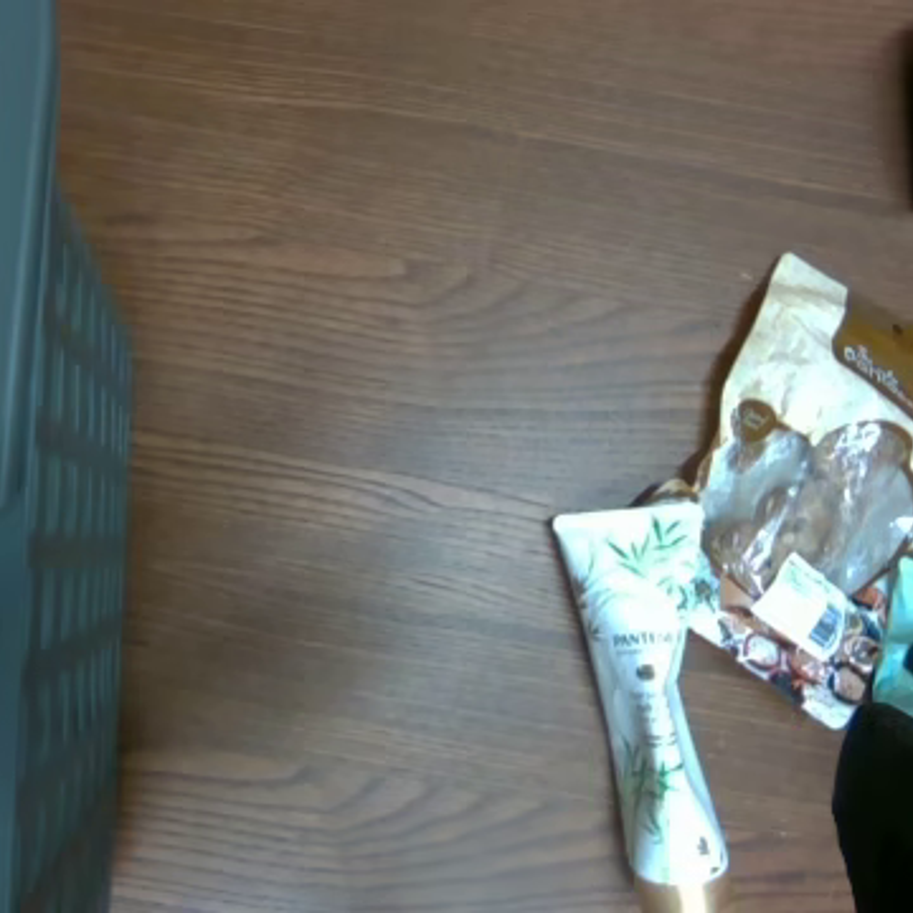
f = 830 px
**To grasp the white barcode label at pixel (x=800, y=607), what opening width is needed?
A: 4.6 cm
B: 8.1 cm
C: 24.8 cm
D: 14.1 cm**
A

**How long would a straight line from the tube at pixel (x=642, y=574) to the white barcode label at pixel (x=800, y=607) be?
A: 2.0 cm
B: 4.2 cm
C: 8.8 cm**
C

